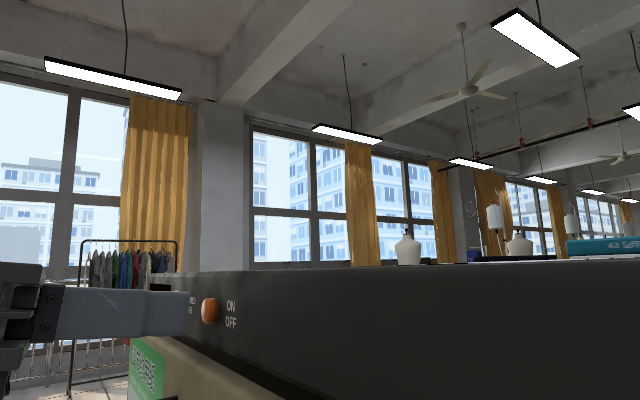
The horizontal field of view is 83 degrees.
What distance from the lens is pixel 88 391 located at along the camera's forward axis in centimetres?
375.7

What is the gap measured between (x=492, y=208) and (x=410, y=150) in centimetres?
413.3

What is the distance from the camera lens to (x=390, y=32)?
16.714 ft

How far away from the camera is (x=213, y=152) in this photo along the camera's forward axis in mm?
5280

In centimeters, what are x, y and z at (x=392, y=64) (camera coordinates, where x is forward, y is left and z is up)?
(591.0, -117.8, 220.1)

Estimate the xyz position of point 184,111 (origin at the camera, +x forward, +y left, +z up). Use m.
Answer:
(5.189, 1.933, 1.262)

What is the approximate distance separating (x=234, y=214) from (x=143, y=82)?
86.39 inches

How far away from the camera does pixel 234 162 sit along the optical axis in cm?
544.4

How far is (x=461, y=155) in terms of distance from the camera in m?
8.862

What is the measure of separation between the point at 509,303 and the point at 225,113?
226.51 inches

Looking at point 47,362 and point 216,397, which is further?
point 47,362

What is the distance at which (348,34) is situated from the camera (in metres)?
5.108

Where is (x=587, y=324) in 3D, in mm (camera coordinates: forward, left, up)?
(81, -60, -28)

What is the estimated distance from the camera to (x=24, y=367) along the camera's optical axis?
155.25 inches

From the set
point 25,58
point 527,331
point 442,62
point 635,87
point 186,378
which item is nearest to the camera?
point 527,331

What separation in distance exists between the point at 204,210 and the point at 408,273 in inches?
204.84

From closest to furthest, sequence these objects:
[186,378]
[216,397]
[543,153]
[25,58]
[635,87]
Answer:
[216,397] → [186,378] → [25,58] → [635,87] → [543,153]

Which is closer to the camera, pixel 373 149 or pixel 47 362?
pixel 47 362

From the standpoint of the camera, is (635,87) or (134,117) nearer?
(134,117)

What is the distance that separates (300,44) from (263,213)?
2777 mm

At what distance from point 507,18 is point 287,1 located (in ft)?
7.002

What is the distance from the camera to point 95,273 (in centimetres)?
359.5

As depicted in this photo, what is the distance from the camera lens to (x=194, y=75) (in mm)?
5363
